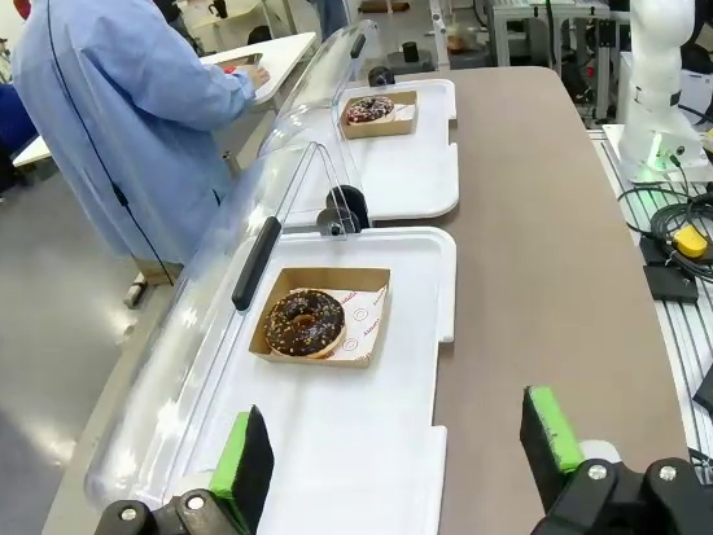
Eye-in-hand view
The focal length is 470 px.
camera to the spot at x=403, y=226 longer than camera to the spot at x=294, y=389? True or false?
True
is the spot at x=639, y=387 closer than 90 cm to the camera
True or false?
True
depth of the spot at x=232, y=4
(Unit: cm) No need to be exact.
Around 353 cm
